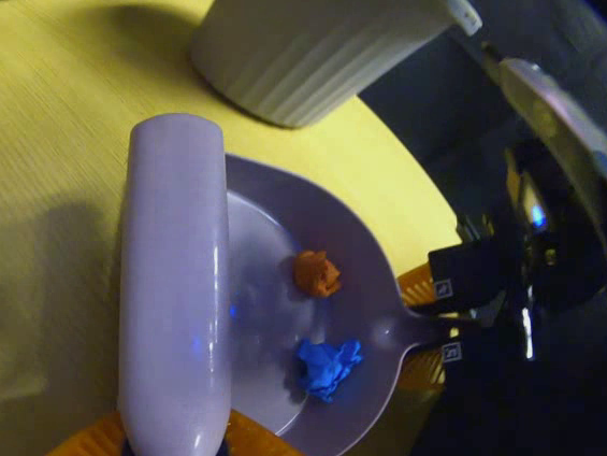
the surface at (278, 319) vs the surface at (164, 132) nearer camera:
The surface at (164, 132)
closer to viewer the broom at (174, 293) vs the surface at (61, 59):
The broom at (174, 293)
farther of the surface at (193, 336) and the surface at (245, 298):
The surface at (245, 298)
the surface at (141, 136) observed depth:
4.7in
